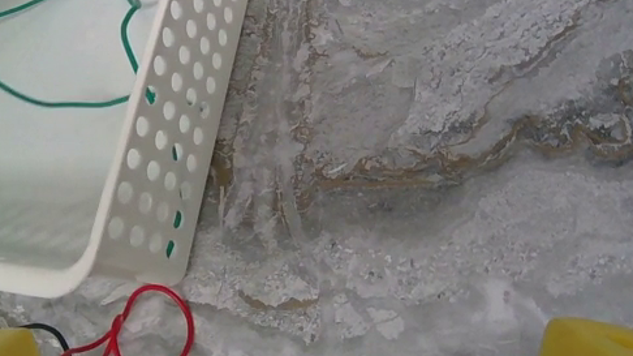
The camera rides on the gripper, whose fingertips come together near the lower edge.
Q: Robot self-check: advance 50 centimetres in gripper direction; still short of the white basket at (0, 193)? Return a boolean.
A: false
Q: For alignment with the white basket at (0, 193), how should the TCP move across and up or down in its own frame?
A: Go 18.1 centimetres left and 8.7 centimetres down.
